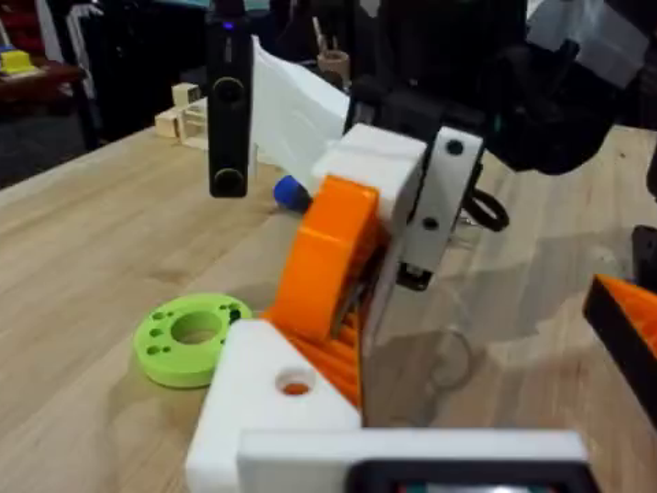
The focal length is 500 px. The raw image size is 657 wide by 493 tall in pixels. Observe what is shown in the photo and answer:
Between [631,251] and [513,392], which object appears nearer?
[513,392]

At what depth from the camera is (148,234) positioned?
21.07 inches

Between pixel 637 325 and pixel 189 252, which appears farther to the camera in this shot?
pixel 189 252

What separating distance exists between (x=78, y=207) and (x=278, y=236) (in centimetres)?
23.9

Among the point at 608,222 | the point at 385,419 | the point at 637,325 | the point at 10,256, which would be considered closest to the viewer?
the point at 637,325

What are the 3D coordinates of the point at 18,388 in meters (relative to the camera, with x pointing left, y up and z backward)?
(0.218, -0.100, -0.364)

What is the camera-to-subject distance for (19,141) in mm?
2883

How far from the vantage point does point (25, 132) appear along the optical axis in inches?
118.44

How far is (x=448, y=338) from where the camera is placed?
0.402 meters

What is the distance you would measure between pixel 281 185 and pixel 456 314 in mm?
251

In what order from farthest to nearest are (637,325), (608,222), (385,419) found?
(608,222)
(385,419)
(637,325)

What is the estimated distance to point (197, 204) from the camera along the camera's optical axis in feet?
1.939

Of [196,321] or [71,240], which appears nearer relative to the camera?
[196,321]

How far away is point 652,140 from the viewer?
78.1cm

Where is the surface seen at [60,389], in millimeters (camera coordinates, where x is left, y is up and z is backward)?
(188, -101, -362)

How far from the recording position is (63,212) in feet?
1.884

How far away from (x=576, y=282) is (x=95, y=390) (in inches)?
16.60

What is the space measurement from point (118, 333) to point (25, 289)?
0.116 m

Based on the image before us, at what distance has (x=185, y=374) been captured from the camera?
349mm

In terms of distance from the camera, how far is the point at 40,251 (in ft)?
1.675

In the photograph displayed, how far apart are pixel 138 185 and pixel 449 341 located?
432mm

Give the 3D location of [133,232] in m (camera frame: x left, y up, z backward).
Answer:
(0.205, 0.015, -0.541)

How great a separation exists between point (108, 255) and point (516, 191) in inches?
18.90
